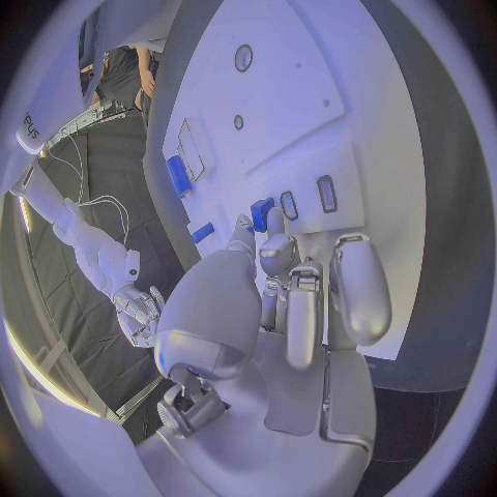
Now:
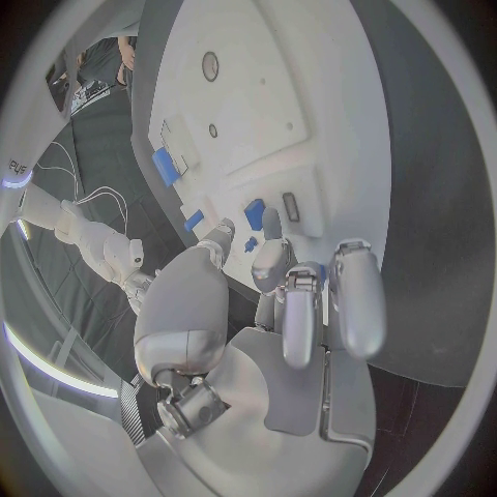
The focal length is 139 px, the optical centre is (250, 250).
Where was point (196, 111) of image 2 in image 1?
[220, 106]
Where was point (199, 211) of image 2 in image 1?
[209, 224]
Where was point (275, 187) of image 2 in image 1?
[307, 174]
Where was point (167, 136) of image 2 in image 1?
[185, 138]
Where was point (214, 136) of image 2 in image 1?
[240, 127]
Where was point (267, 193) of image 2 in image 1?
[296, 183]
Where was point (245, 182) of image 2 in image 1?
[271, 177]
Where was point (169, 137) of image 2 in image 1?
[187, 139]
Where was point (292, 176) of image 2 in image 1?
[329, 156]
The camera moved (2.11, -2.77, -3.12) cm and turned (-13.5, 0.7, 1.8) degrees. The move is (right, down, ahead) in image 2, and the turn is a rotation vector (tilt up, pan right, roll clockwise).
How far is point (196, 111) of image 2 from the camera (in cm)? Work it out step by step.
In image 1: (220, 106)
Lens distortion: too large to triangulate
Depth by eye: about 11.8 cm
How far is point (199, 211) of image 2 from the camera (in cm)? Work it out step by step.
In image 1: (209, 224)
Lens distortion: too large to triangulate
Depth by eye: about 24.3 cm
